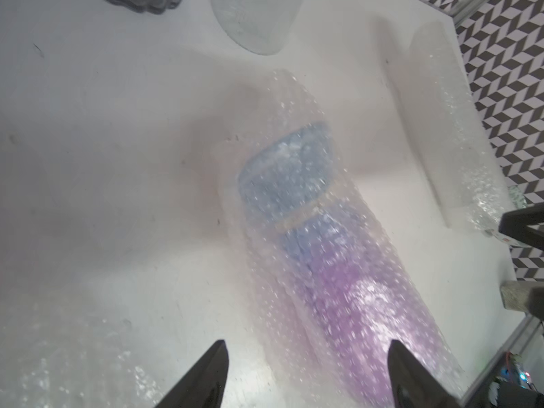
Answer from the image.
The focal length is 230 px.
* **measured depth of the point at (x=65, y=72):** 20 centimetres.
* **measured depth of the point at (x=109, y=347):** 17 centimetres.
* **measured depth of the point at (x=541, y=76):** 49 centimetres.
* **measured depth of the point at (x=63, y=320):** 17 centimetres.
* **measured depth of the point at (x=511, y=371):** 39 centimetres.
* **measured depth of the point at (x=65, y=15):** 20 centimetres.
